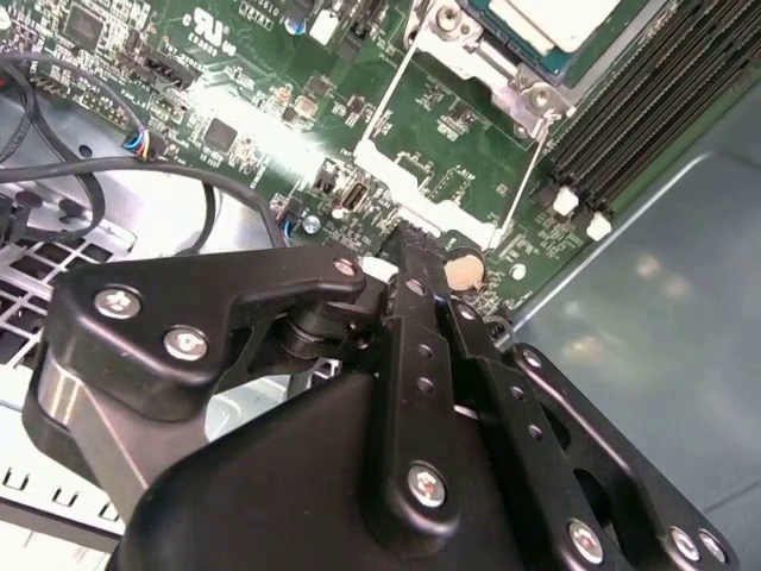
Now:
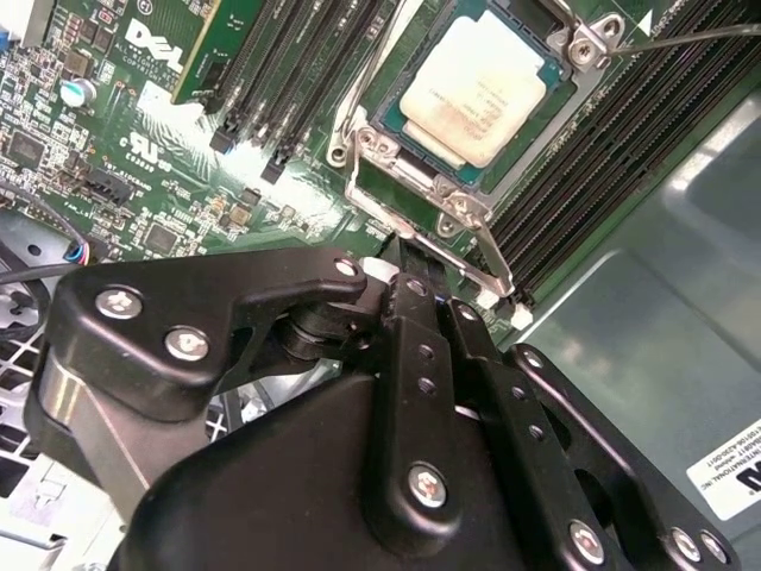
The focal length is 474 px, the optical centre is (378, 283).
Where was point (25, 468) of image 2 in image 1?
hidden
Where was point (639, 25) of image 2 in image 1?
out of view
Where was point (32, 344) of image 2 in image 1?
[83, 251]
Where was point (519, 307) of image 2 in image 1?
[596, 215]
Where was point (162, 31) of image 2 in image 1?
out of view
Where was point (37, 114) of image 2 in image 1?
out of view
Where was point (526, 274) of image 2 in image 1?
[606, 180]
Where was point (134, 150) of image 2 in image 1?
[198, 30]
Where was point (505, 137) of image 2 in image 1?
[597, 20]
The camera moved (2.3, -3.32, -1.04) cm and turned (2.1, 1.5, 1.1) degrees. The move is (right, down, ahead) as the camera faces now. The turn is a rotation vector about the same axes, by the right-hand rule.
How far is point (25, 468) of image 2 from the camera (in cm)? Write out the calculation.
Same point in image 1: hidden, so can't triangulate
Estimated depth ≈ 18.5 cm
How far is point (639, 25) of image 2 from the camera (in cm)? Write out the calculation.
Same point in image 1: out of view, so can't triangulate
Estimated depth ≈ 16.7 cm
